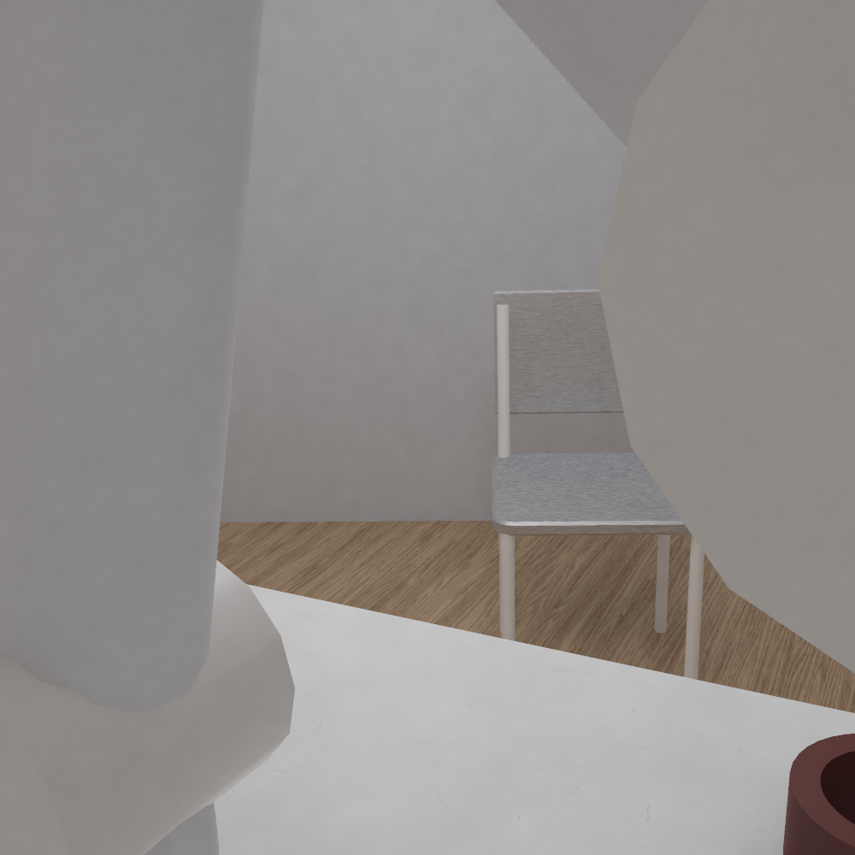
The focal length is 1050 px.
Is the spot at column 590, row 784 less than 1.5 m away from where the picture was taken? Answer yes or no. yes
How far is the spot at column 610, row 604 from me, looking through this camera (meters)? roughly 2.721 m
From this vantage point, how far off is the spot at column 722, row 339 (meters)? roughly 0.137 m
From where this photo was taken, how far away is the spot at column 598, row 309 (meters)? roughly 2.349 m
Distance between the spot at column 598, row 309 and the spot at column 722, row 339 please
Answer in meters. roughly 2.253 m
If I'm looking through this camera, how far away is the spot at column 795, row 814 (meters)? roughly 0.532 m
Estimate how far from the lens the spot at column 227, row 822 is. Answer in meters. roughly 0.598 m
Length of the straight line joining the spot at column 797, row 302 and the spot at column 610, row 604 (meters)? roughly 2.668 m
